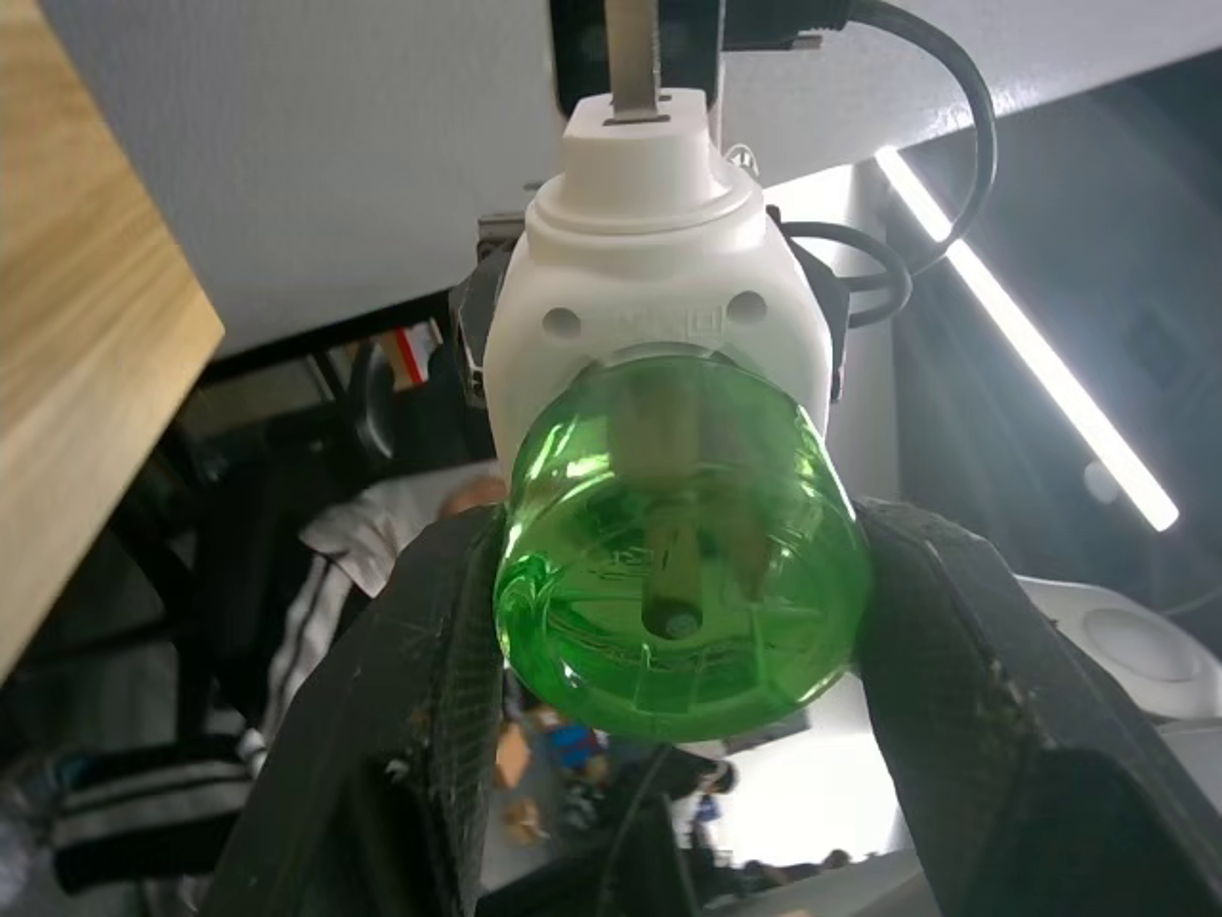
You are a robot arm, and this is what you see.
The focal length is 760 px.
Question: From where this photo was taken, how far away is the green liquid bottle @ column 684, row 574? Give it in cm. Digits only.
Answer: 8.0

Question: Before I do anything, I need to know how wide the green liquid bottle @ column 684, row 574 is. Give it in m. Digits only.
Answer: 0.039

